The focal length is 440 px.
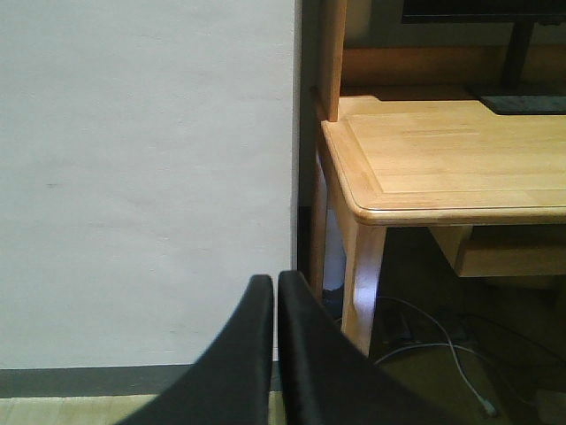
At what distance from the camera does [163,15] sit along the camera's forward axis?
26.91 inches

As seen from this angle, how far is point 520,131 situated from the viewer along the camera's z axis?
726 mm

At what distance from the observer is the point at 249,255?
91.7cm

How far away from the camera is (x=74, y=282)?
94.1 cm

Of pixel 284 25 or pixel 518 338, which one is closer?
pixel 284 25

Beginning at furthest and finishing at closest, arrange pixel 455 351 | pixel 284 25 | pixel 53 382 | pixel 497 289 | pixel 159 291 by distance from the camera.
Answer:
pixel 497 289 > pixel 455 351 > pixel 53 382 > pixel 159 291 > pixel 284 25

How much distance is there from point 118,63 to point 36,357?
2.455 feet

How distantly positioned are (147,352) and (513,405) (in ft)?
2.988

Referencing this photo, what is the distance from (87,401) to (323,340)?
1.187m

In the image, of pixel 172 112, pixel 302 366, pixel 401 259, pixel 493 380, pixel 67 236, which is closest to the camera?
pixel 302 366

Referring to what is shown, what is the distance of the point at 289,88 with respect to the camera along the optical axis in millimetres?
744

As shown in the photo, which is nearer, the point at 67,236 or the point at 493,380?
the point at 67,236

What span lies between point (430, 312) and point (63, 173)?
1.113 m

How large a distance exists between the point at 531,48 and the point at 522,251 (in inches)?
22.86

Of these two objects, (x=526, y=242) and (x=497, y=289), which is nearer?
(x=526, y=242)

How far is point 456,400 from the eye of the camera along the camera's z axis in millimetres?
1118

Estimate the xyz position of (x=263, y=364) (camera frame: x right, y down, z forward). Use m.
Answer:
(-0.002, 0.029, 0.076)

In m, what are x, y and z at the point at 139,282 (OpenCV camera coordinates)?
(-0.289, 0.185, 0.944)

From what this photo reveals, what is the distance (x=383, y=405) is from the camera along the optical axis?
0.205 ft

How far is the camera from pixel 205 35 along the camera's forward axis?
70.0cm

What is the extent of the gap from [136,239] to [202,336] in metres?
0.299

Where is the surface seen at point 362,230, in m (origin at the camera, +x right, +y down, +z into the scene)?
(0.111, 0.045, 0.559)

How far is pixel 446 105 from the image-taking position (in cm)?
84.3
